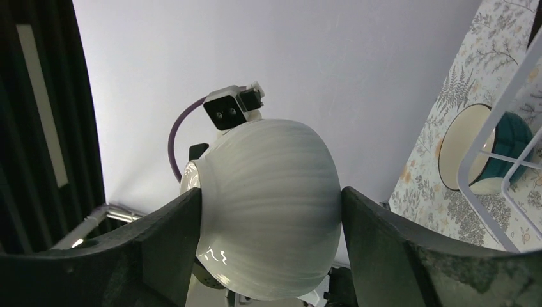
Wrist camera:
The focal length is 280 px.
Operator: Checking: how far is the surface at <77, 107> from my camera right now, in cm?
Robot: 225.2
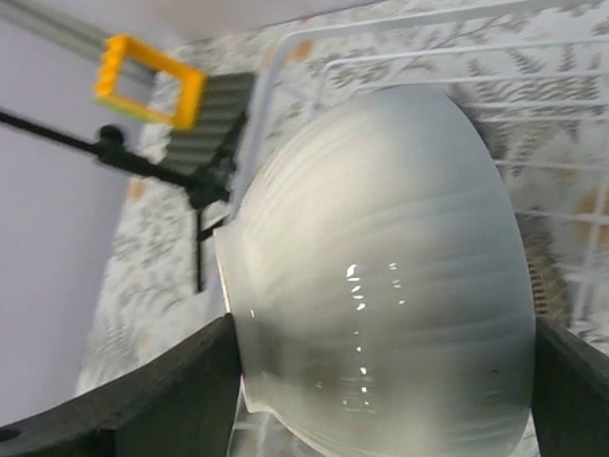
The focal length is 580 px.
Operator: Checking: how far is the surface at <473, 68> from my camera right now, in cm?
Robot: 42.7
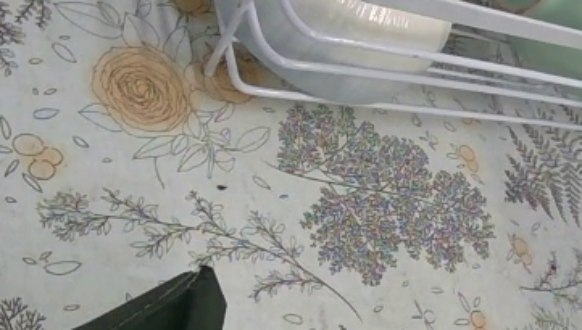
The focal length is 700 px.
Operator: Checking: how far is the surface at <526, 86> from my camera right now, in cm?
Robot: 42.9
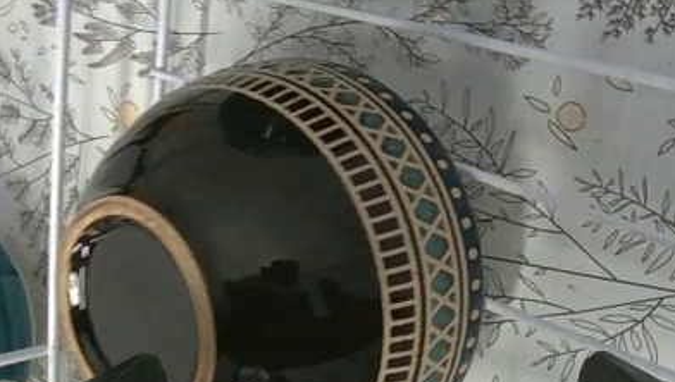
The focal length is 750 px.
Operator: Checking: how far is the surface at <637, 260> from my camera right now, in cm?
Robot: 18.1
